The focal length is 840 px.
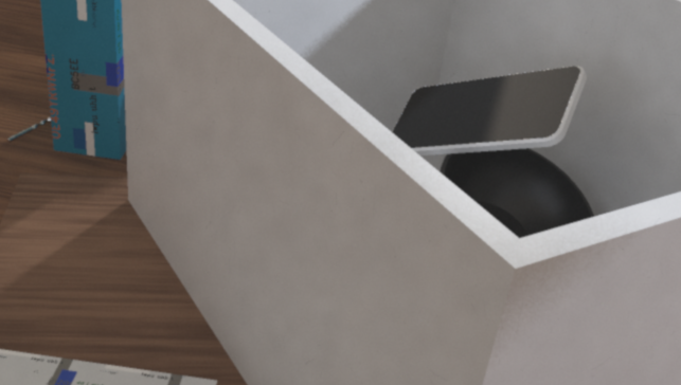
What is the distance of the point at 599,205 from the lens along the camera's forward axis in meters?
0.63

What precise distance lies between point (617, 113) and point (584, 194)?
7.2cm

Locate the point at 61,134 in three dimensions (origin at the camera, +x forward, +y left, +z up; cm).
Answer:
(71.2, 23.7, 4.9)

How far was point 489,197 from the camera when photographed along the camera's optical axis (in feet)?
2.08

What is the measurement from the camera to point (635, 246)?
30.8cm

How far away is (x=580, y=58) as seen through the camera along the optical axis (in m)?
0.61

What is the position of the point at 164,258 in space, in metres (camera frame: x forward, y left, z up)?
(0.612, 0.129, -0.048)

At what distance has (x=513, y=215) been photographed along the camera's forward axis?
2.079 feet

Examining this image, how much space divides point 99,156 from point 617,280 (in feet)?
1.69

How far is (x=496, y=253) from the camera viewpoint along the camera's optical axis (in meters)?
0.28

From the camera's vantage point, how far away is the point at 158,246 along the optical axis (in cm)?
62.3

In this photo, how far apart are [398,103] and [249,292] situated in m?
0.32

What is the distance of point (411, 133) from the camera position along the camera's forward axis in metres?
0.62

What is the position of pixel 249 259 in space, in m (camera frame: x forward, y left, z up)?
(0.473, 0.051, -0.038)

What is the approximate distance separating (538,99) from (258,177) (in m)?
0.22

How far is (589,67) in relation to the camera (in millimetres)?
609
